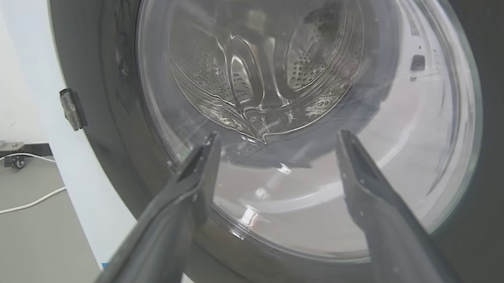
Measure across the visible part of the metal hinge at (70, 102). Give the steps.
True size ≈ 4.9 cm
Opposite edges: (66, 88), (78, 129)
Size in pixels = √((78 − 66)² + (129 − 88)²) = 43 px
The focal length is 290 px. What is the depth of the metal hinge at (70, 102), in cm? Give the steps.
Depth = focal length × true size / size in pixels = 290 × 4.9 / 43 = 33.0 cm
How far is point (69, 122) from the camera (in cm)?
36.4
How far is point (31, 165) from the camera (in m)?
0.962
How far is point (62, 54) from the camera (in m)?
0.308
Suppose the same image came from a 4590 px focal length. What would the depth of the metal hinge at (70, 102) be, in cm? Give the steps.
Depth = focal length × true size / size in pixels = 4590 × 4.9 / 43 = 523.0 cm
